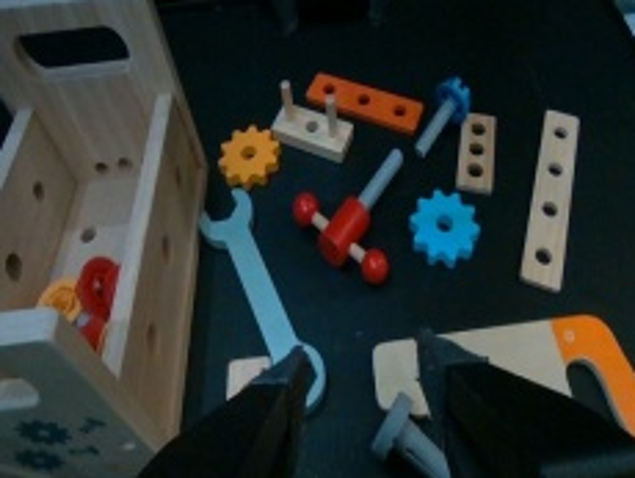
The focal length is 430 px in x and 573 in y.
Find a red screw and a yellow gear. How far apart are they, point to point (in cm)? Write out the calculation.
Red screw: at (354, 227), depth ≈ 32.8 cm
Yellow gear: at (249, 150), depth ≈ 39.2 cm
Difference across the image ≈ 11.2 cm
Depth difference = 39.2 - 32.8 = 6.4 cm
Total distance = √(difference across the image² + depth difference²) = √(11.2² + 6.4²) = 12.9 cm
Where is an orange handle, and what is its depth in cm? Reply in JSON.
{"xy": [614, 363], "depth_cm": 29.2}
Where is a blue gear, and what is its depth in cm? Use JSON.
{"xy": [443, 222], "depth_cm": 35.2}
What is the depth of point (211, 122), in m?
0.419
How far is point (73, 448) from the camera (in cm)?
23.6
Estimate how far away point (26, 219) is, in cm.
30.7
